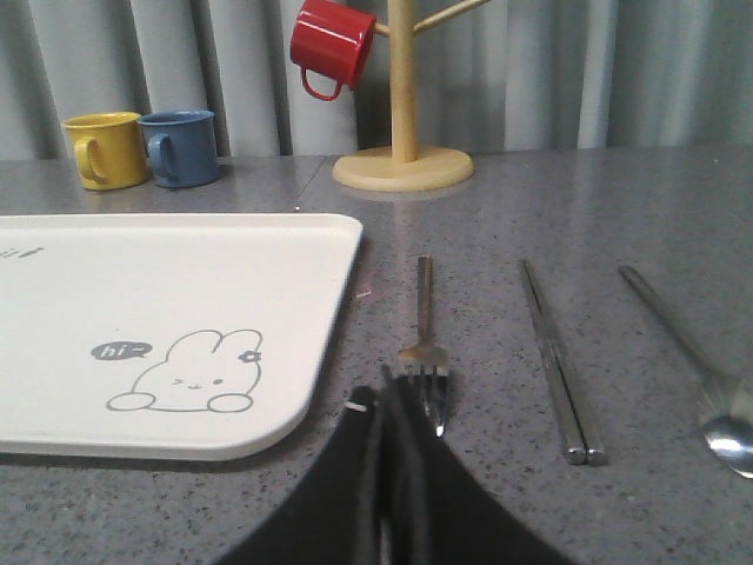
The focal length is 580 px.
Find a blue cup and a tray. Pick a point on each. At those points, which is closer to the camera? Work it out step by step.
Blue cup: at (179, 138), depth: about 57.7 cm
Tray: at (166, 336), depth: about 32.2 cm
Comparison: 32.2 < 57.7
Closer to the camera: tray
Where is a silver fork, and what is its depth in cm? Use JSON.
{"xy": [425, 361], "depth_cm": 26.3}
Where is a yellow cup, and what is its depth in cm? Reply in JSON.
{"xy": [108, 146], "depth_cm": 58.3}
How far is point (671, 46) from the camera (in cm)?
63.5
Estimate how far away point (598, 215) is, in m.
0.473
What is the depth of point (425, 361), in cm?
26.3
